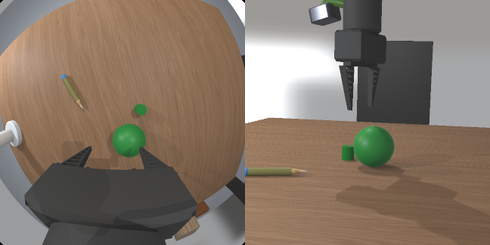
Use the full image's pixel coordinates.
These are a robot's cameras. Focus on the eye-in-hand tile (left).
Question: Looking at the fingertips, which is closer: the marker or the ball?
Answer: the ball

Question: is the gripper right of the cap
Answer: no

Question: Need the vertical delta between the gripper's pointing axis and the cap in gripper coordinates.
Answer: up by 48 millimeters

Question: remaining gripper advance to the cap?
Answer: 73 millimeters

